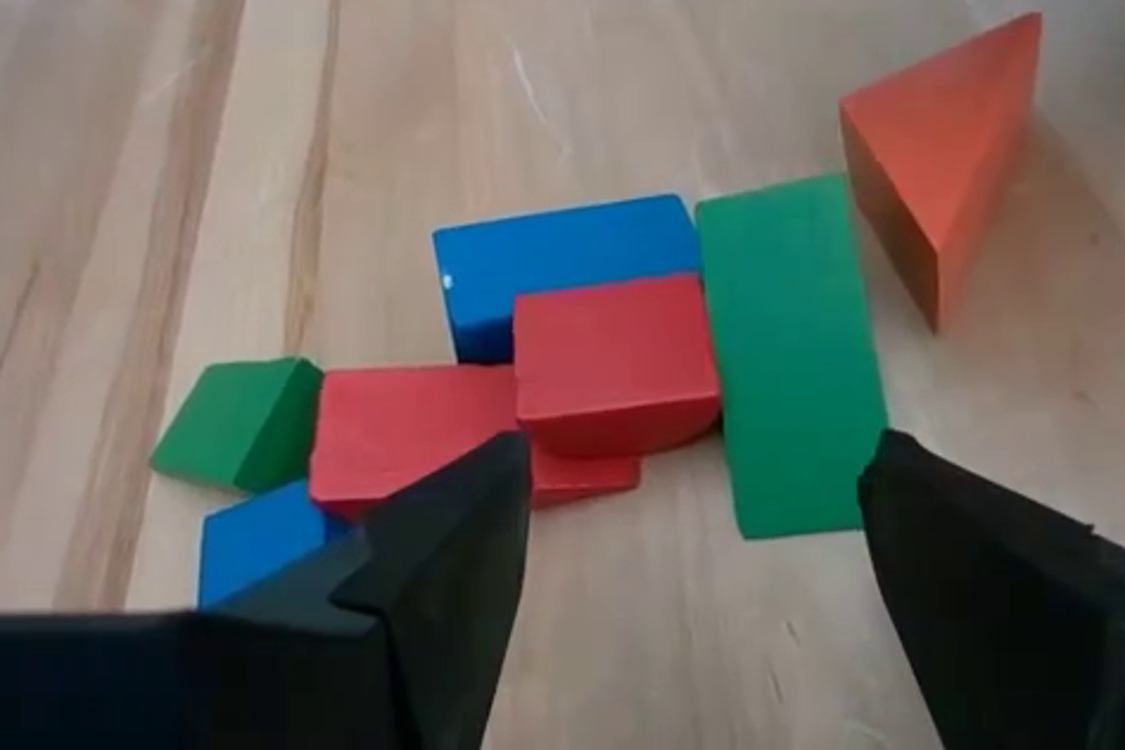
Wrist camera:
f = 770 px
> If the image were rotated 180 degrees, which side of the red block @ (611, 342) would the long green block @ (796, 350) be on, left or right?
(A) left (B) right
A
> Slicing the image top to bottom at a point between the blue block @ (615, 240) and the long green block @ (796, 350), would the long green block @ (796, 350) be in the right or left half?
(A) right (B) left
A
